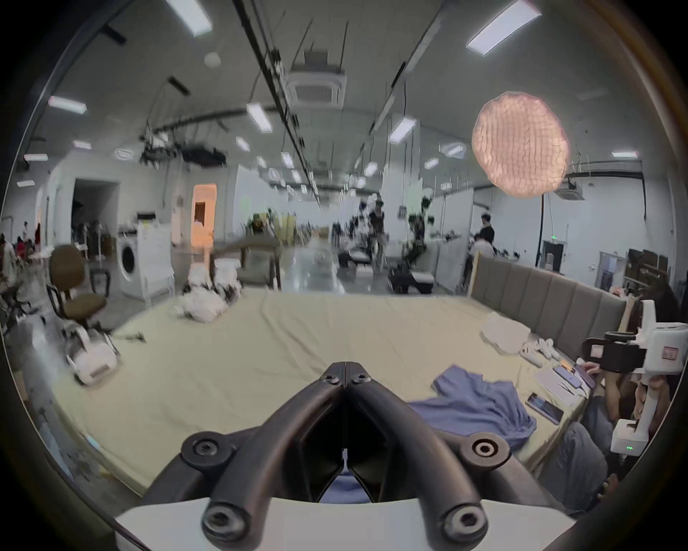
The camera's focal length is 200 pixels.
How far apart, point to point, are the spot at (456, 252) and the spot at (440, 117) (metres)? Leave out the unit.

5.21

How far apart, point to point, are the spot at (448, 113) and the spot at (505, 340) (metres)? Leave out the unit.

6.99

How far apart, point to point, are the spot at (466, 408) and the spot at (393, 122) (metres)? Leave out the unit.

7.58

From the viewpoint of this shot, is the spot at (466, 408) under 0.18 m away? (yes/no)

No

